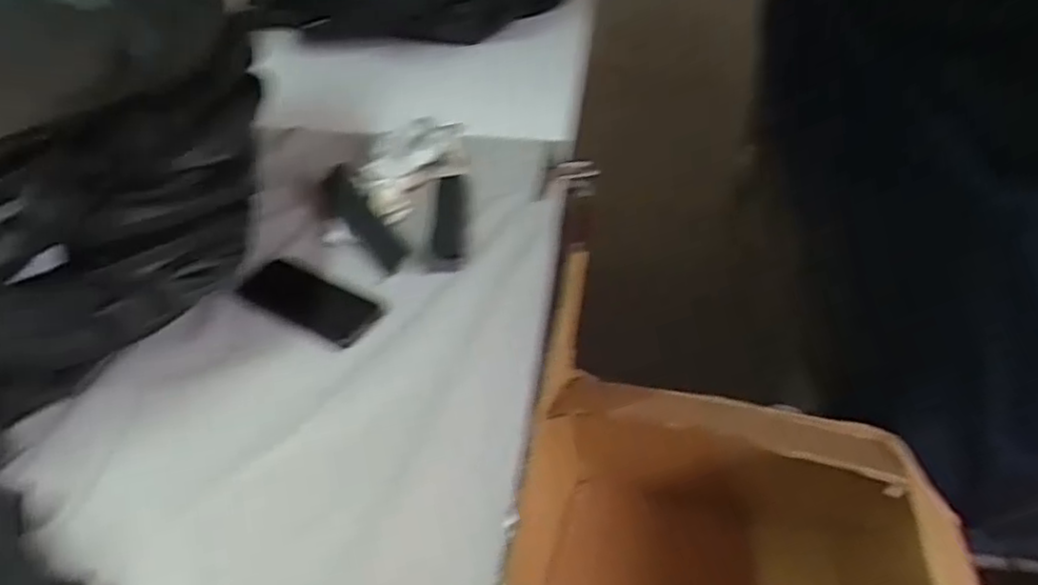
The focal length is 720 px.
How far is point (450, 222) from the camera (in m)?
0.877
